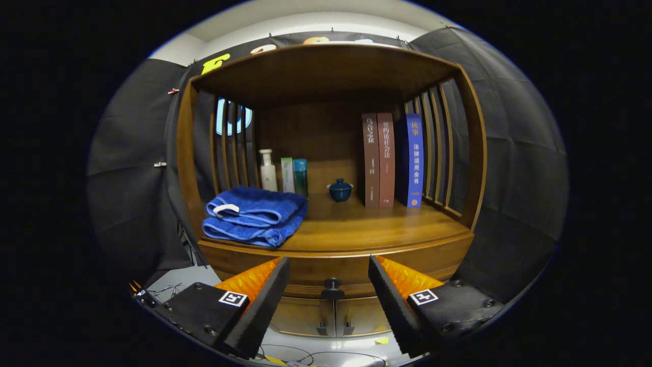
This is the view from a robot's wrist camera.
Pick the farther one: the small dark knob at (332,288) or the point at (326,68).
the point at (326,68)

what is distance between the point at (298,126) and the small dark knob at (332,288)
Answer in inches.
21.6 in

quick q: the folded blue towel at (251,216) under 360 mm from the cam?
yes

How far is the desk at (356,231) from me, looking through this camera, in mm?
294 mm

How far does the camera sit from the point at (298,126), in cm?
53.6 cm

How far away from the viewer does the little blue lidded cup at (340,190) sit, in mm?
447 mm

